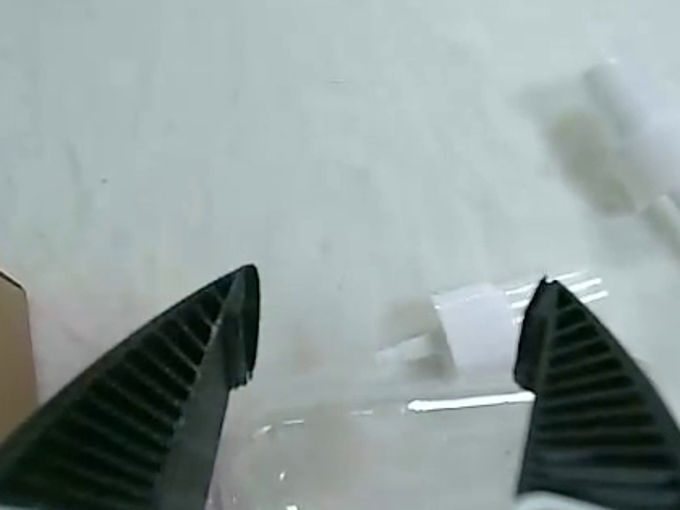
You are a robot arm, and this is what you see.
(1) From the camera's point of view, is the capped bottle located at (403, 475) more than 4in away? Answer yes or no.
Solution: Yes.
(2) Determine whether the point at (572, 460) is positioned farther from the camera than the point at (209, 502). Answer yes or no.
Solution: No.
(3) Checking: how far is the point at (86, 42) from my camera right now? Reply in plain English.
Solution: The point at (86, 42) sits about 10.4in away.
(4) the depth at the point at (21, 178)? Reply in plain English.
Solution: 9.6in from the camera.
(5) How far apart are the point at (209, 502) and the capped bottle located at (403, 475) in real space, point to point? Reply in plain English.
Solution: Roughly 2.0in in a straight line.
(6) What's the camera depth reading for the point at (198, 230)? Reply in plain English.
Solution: Around 9.0in.
